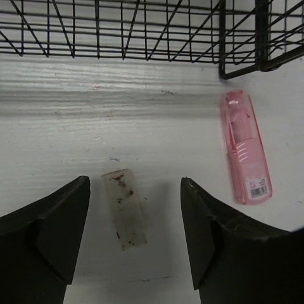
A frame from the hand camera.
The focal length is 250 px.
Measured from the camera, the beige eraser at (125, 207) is 17 cm away.
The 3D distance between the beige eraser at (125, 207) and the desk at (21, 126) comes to 9 cm.
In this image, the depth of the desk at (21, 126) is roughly 16 cm.
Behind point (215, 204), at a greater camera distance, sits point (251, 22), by 9 cm.
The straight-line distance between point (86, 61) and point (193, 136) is 9 cm.
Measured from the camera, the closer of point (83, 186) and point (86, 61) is point (83, 186).
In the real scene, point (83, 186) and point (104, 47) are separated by 9 cm, point to point.
